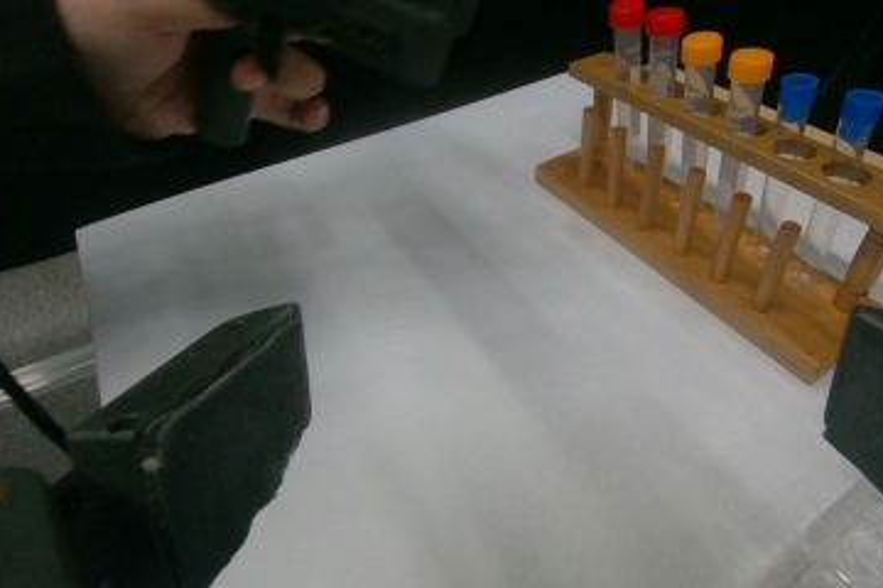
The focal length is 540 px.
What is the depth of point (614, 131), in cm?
33.1
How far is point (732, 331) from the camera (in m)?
0.304
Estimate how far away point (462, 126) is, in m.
0.489
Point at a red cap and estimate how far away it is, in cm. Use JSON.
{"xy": [670, 30], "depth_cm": 30.3}
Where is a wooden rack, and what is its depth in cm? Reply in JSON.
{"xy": [788, 314], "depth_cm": 29.1}
